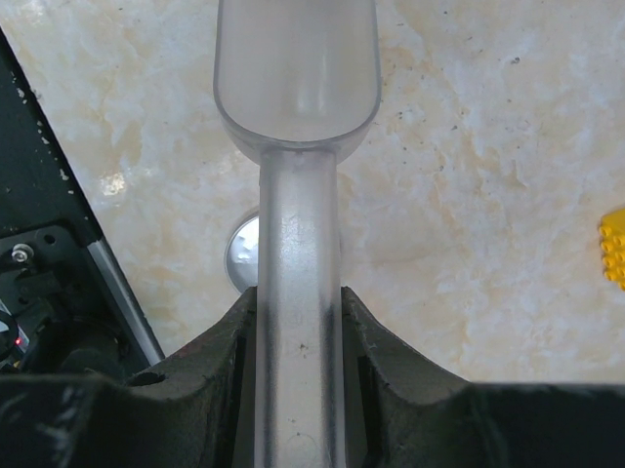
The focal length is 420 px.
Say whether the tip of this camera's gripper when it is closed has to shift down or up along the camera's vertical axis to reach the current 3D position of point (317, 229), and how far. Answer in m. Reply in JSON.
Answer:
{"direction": "up", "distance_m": 0.023}

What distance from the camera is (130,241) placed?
1.000 feet

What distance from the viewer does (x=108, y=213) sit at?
29.4 cm

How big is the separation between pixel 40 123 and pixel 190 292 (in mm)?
153

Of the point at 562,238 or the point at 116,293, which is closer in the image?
the point at 116,293

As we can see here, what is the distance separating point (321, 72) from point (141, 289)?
24.6 cm

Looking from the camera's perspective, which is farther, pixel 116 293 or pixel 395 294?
pixel 395 294

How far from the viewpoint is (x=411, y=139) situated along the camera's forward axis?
295 millimetres

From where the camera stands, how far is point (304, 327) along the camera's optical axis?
12.1cm

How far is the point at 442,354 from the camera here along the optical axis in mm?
388

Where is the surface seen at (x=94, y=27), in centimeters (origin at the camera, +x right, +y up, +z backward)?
(-12.7, 12.0, -24.4)

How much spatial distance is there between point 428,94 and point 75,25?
21.9cm

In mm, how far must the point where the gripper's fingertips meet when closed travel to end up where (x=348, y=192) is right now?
169

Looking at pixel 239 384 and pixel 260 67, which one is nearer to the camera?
pixel 239 384

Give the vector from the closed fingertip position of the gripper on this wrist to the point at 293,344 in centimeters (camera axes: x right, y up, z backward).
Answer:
(-0.2, -1.0, 3.0)

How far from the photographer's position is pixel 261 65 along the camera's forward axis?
0.14 meters

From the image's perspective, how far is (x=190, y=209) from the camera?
11.79 inches

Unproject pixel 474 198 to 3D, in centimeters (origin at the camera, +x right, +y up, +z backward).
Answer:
(12.3, 2.7, -32.0)

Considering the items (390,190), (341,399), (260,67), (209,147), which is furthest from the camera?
(390,190)

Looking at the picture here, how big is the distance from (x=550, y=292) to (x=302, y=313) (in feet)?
1.08

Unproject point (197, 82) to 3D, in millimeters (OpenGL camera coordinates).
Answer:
(-71, 95, -263)

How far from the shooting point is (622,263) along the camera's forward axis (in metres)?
0.34

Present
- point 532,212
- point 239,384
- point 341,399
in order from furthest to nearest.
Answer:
point 532,212, point 341,399, point 239,384

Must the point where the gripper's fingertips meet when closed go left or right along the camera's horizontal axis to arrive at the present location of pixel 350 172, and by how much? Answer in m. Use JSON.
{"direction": "right", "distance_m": 0.030}

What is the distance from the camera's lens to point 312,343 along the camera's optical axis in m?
0.12

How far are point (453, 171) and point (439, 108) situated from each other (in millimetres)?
48

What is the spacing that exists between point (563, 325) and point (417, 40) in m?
0.29
